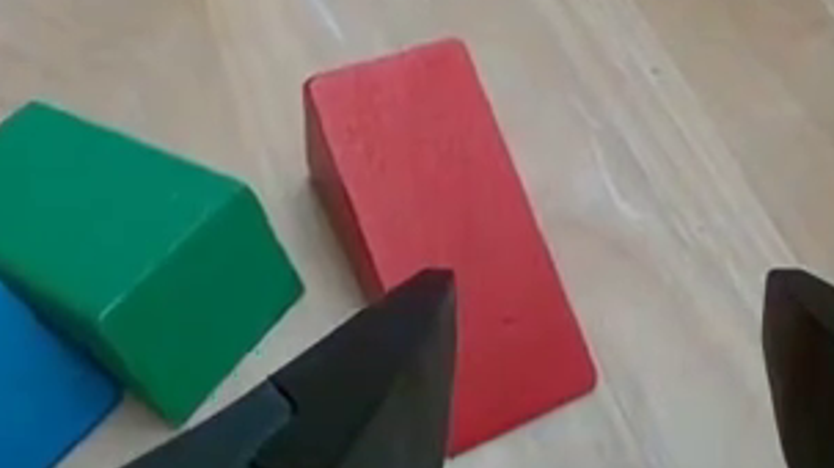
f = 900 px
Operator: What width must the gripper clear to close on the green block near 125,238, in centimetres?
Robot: Looks like 2.9 cm.
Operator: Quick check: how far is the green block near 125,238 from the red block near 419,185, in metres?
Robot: That's roughly 0.045 m.
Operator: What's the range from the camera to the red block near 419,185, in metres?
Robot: Estimated at 0.147 m.
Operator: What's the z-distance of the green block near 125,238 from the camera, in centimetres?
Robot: Depth: 13.0 cm.
